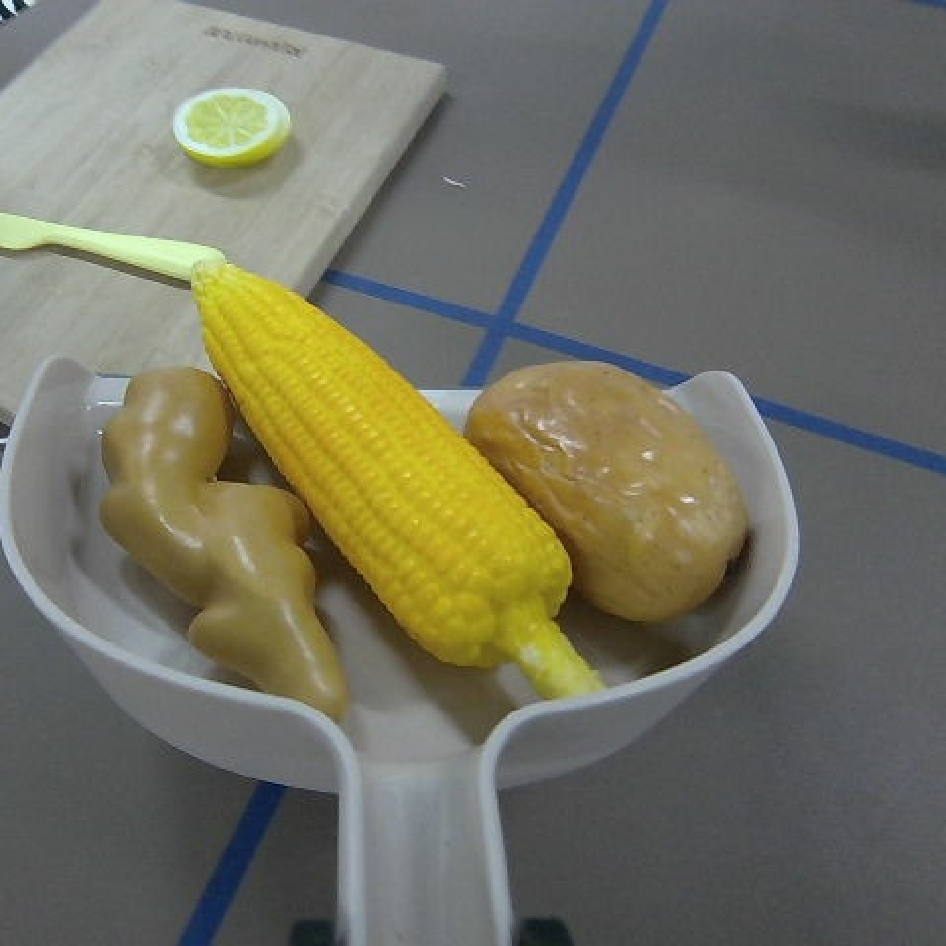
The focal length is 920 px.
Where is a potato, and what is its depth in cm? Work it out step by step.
Pixel: (619, 468)
Edge pixels: (536, 365), (703, 599)
Size in the image = √((703 − 536)² + (599 − 365)²) = 287 px
Physical size ≈ 7.9 cm
Distance = focal length × physical size ÷ size in the image = 920 × 7.9 ÷ 287 = 25.3 cm
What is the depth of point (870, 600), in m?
0.367
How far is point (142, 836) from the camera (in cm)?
32.3
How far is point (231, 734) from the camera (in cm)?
19.7
